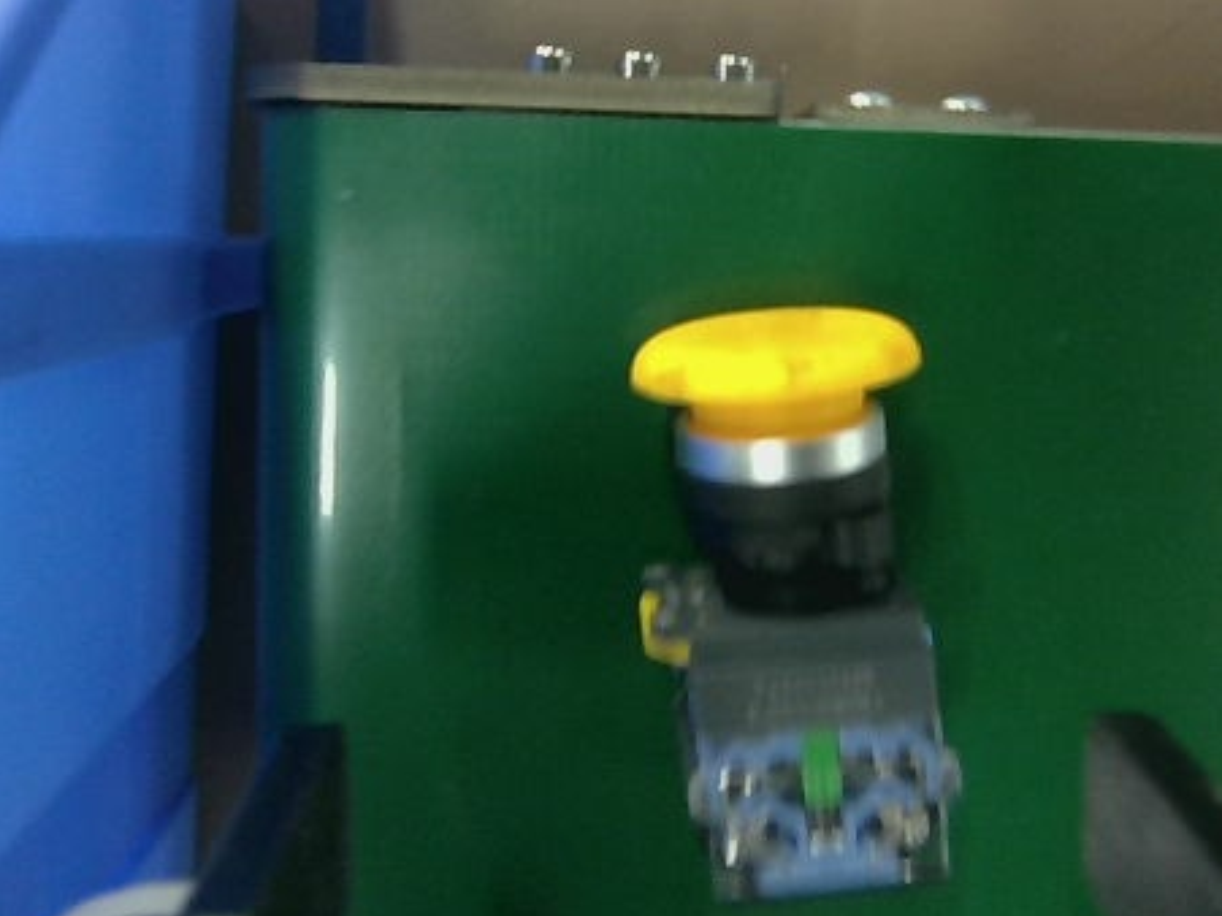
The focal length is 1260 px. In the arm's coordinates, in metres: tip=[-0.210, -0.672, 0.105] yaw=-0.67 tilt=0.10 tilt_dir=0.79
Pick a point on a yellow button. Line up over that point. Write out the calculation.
Yellow button: pixel (773, 372)
Spot straight below the gripper: (694, 698)
Offset right in the image ≈ 0.012 m
Offset up in the image ≈ 0.048 m
Image right, in the arm's axes = (cos(yaw), sin(yaw)) = (cos(-0.67), sin(-0.67)) = (0.784, -0.621)
Image up, in the arm's axes = (-sin(yaw), cos(yaw)) = (0.621, 0.784)
Move = offset right × image right + offset up × image up = 0.012 × (0.784, -0.621) + 0.048 × (0.621, 0.784) = (0.039, 0.030) m
Goal = tip + move = (-0.210, -0.672) + (0.039, 0.030) = (-0.171, -0.642) m
Length of the move = √(0.039² + 0.030²) = 0.049 m
Lined up before the move (within 0.02 m)? 0.049 ≥ 0.02, so no
